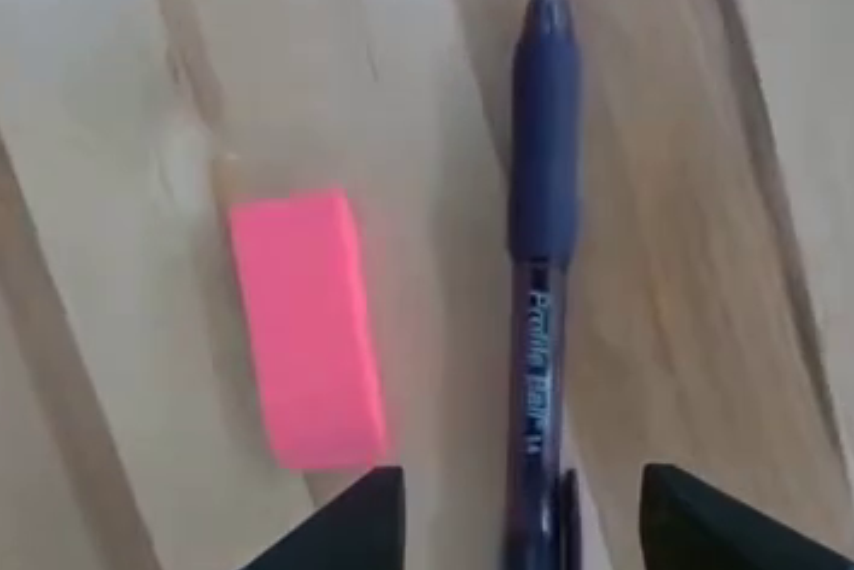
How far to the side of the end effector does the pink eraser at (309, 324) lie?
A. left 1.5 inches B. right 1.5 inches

A

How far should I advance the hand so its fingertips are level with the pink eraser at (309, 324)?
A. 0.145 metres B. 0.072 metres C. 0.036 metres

C

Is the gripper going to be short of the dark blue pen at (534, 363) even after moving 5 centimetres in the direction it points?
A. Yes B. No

B

